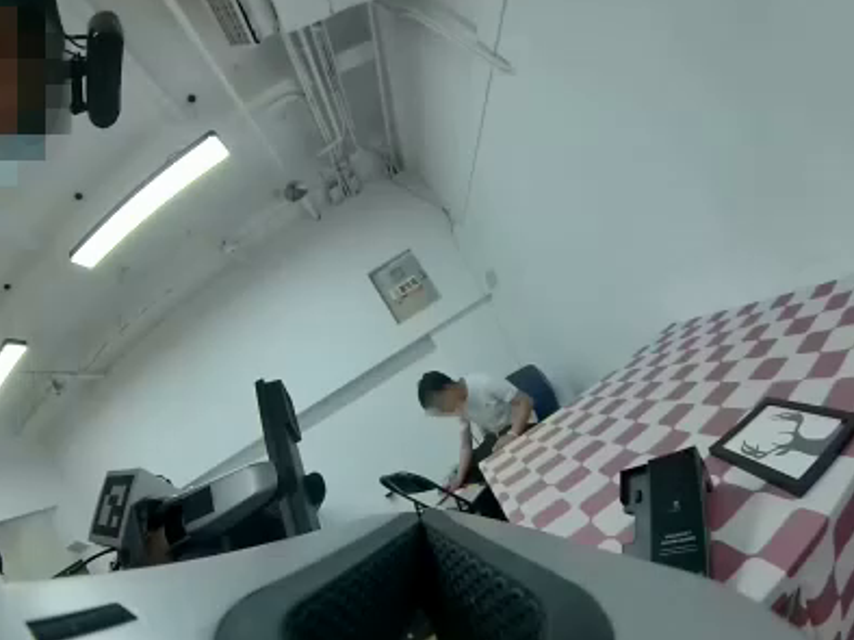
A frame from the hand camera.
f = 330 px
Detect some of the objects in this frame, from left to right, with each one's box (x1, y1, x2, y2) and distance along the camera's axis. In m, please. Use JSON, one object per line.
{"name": "black office chair", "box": [379, 471, 477, 514], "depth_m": 1.747}
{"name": "black office chair", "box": [507, 364, 559, 421], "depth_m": 2.203}
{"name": "black box", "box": [620, 447, 711, 577], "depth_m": 0.336}

